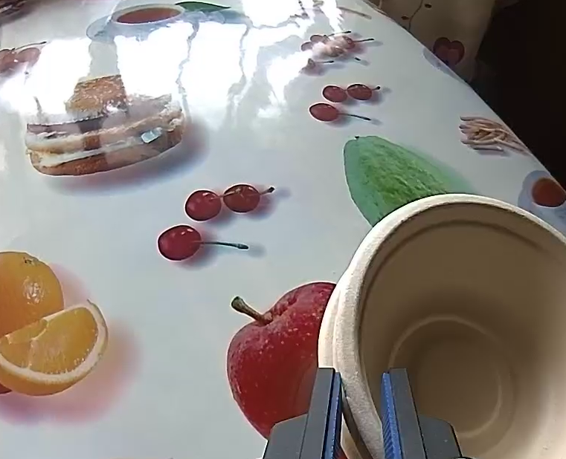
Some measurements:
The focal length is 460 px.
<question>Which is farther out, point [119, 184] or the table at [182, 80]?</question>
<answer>The table at [182, 80].</answer>
